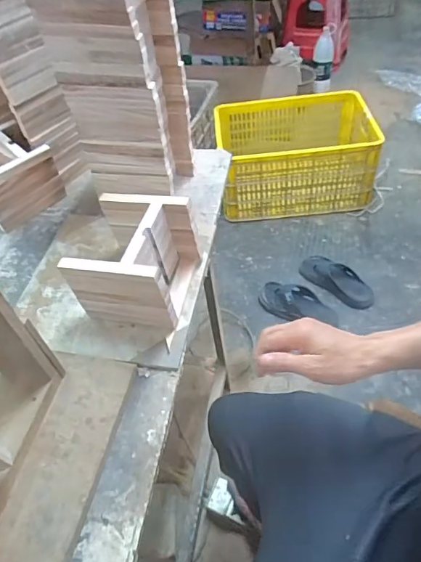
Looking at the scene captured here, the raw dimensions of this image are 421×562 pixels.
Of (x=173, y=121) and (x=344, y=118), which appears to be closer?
(x=173, y=121)

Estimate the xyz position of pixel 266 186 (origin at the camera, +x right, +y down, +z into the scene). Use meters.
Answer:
(0.219, -0.366, 1.715)

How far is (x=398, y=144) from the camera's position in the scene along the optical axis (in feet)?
6.444

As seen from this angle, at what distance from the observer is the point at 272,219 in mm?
1815

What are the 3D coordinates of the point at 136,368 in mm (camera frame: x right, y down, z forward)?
(-108, 128, 647)

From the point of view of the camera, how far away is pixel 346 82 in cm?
235.4

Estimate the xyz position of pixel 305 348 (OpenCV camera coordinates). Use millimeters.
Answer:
(112, 80, 521)

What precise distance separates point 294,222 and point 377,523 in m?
1.366

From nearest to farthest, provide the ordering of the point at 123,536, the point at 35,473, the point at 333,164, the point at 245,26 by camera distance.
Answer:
the point at 123,536 → the point at 35,473 → the point at 333,164 → the point at 245,26

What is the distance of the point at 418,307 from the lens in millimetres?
1451

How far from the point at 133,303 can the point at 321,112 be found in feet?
5.012

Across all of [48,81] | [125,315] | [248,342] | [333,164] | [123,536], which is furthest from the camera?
[333,164]

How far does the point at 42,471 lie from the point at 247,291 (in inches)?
44.72

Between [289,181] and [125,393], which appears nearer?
[125,393]

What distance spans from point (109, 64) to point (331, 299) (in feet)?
3.601

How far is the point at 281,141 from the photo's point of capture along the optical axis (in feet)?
6.502

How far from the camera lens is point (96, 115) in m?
0.724

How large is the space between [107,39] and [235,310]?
103.9cm

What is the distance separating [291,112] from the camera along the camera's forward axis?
184.2 centimetres

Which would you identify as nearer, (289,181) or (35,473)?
(35,473)

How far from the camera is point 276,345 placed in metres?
0.544

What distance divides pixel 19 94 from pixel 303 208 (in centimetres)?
123.0

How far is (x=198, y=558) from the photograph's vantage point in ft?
3.488
